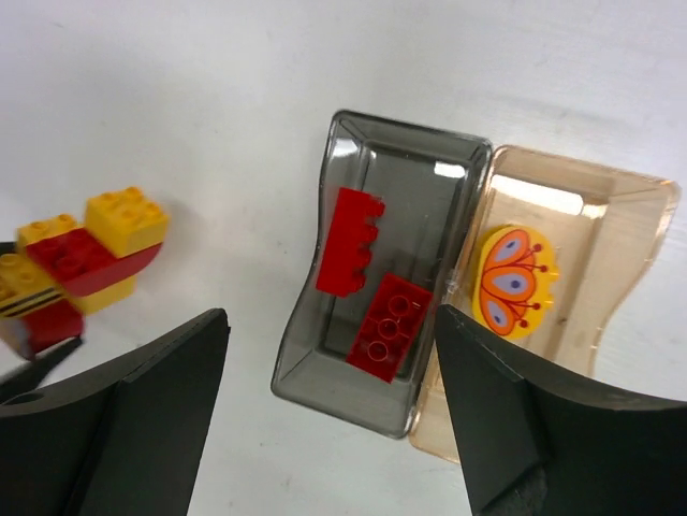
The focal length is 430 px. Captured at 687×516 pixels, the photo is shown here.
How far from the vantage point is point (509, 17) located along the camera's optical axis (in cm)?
24.6

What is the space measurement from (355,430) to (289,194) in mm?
173

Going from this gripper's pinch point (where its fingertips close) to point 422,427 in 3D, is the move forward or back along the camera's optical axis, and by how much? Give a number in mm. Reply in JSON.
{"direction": "forward", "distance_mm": 81}

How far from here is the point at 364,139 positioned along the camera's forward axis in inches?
10.27

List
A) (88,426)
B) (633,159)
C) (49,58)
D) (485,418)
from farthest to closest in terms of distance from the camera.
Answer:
1. (49,58)
2. (633,159)
3. (485,418)
4. (88,426)

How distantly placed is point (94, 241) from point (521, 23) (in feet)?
0.92

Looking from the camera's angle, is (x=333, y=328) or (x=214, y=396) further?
(x=333, y=328)

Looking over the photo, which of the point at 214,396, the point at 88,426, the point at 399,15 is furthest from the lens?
the point at 399,15

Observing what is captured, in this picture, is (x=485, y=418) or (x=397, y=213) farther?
(x=397, y=213)

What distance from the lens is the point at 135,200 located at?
25.1 cm

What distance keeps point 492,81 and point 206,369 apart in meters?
0.23

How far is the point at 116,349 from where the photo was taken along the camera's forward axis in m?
0.34

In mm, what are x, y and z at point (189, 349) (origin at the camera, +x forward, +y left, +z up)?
(113, 42, -24)

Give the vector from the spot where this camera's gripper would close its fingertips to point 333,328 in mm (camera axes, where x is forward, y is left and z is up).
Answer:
(146, 3, -27)

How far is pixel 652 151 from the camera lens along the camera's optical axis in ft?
0.78

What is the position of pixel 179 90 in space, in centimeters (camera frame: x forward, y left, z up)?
(30.1, 11.9, 12.2)

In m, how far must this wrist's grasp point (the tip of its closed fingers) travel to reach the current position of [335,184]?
0.11

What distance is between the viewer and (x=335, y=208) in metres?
0.25

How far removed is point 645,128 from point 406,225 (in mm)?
145

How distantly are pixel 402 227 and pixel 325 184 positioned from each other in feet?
0.23

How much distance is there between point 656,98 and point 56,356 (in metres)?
0.38

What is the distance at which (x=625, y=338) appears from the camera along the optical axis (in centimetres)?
25.1

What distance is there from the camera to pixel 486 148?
0.20 metres

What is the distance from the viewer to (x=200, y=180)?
30.6 cm

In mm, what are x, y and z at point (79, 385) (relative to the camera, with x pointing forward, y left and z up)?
(82, 52, -24)

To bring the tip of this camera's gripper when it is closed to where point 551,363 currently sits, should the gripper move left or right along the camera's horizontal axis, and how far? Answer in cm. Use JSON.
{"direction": "right", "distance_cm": 5.1}

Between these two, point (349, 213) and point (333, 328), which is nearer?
point (349, 213)
